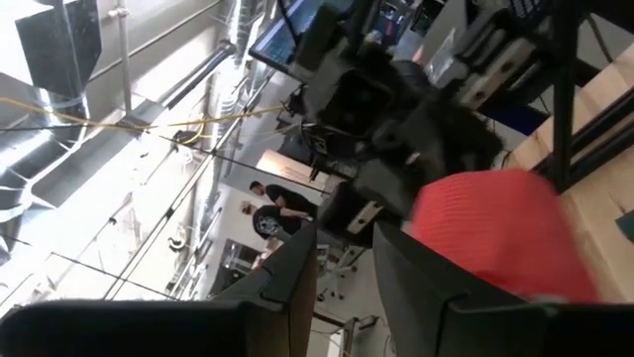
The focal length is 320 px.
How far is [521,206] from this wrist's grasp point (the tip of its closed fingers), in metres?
0.062

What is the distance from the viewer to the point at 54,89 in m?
1.794

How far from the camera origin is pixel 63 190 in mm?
2439

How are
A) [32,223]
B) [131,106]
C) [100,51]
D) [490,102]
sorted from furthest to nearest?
[131,106], [32,223], [100,51], [490,102]

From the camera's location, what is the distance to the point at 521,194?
11.5cm

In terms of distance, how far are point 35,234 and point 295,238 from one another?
3.059 m

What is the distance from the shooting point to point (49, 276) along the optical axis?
2695 millimetres

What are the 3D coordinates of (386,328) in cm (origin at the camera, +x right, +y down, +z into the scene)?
(56.5, 123.5, 268.5)

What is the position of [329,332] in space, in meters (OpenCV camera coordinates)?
(0.101, 1.560, 3.307)

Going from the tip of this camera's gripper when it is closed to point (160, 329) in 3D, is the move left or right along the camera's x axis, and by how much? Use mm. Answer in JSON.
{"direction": "left", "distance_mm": 27}

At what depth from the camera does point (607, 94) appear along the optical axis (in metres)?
0.542

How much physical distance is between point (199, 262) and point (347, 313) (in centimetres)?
211.6

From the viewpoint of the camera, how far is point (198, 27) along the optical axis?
375.3 cm

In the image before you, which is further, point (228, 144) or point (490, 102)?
point (228, 144)

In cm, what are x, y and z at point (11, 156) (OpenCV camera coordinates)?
(-179.3, -14.8, 184.7)

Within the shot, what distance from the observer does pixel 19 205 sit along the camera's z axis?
1936 mm

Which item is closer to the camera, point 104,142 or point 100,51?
point 100,51

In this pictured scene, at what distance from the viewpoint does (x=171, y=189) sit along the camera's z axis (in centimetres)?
413.8

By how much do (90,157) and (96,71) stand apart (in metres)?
0.718

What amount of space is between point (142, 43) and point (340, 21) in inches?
135.37

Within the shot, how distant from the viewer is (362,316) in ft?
10.717

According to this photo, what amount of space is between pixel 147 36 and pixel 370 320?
340.6 centimetres

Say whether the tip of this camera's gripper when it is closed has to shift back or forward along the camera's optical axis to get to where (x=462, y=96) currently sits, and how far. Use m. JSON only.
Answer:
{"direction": "forward", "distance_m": 0.084}

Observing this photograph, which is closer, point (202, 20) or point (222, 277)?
point (222, 277)

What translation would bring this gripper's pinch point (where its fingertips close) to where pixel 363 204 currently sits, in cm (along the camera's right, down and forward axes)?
(2.4, -0.1, 14.0)

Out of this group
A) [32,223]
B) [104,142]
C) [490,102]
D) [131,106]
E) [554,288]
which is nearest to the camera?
[554,288]

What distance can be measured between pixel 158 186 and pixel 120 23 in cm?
189.2
